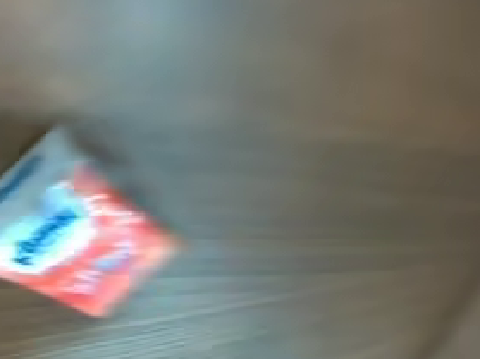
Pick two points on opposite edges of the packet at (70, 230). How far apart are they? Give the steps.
Real span ≈ 4.8 cm
Edge pixels: (19, 283), (113, 187)
Span in the image = √((113 - 19)² + (283 - 187)²) = 134 px
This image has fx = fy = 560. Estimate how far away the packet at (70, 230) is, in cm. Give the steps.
Depth = focal length × real span / span in the image = 560 × 4.8 / 134 = 20.1 cm
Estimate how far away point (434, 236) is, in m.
0.49
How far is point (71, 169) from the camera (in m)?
0.19
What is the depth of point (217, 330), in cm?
36.0
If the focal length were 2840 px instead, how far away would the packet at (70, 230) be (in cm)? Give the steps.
Depth = focal length × real span / span in the image = 2840 × 4.8 / 134 = 101.7 cm
